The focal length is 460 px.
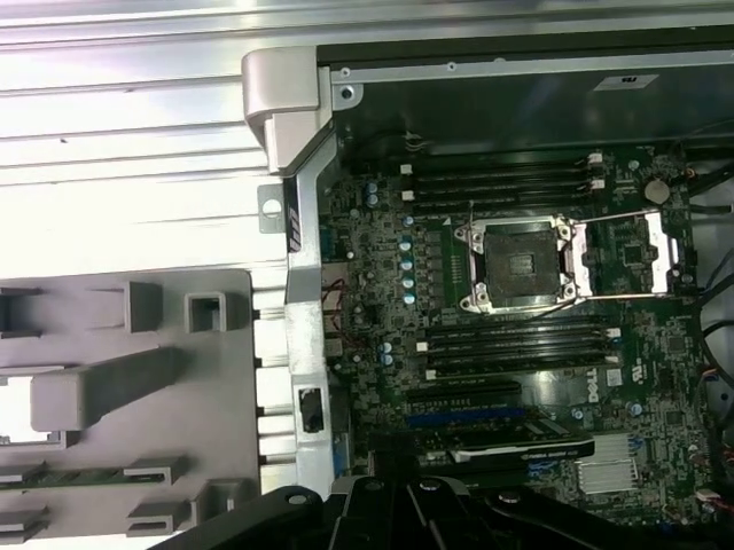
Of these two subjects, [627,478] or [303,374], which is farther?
[627,478]

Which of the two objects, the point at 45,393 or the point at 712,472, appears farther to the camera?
the point at 712,472

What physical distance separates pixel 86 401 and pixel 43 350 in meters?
0.178

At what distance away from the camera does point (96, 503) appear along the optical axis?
0.359m

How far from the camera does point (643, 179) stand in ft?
1.200

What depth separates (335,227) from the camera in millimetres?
360

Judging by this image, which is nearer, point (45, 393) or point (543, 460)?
point (45, 393)

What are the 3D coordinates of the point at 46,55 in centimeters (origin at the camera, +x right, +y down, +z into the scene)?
(-27.0, -19.0, 37.8)

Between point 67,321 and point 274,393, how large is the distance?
178 mm

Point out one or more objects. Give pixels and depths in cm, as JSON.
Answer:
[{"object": "holder", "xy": [127, 391], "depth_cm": 28.3}, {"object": "socket", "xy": [516, 261], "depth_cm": 35.8}]

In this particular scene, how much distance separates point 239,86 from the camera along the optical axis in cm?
38.0

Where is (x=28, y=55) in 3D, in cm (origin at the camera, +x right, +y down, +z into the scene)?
(-28.5, -18.9, 37.8)

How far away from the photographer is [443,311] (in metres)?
0.358

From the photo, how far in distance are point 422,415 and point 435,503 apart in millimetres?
253

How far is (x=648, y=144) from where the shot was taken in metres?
0.367

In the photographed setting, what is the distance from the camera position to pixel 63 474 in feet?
1.158

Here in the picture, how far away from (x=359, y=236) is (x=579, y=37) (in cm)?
19.9

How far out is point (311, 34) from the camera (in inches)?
15.10
